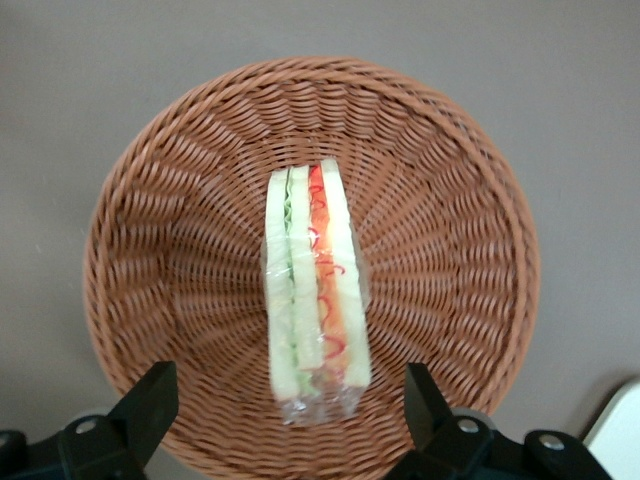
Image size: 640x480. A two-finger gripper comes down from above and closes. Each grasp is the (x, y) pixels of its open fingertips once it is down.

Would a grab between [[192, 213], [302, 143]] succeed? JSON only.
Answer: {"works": false, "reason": "misses"}

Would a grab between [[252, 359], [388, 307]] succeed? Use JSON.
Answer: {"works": true}

